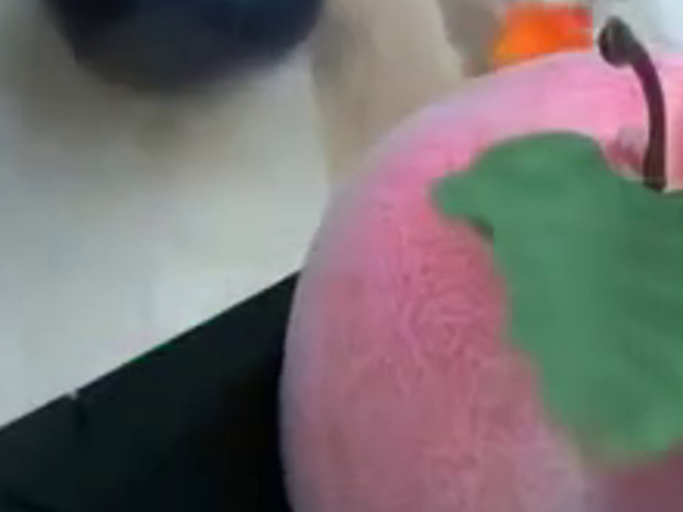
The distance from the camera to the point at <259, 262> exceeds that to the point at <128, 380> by 15 centimetres.
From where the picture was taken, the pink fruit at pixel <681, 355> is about 7 centimetres away.
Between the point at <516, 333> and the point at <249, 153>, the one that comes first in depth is the point at <516, 333>.
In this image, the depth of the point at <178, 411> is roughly 8 centimetres.
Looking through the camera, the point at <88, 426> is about 8 centimetres away.
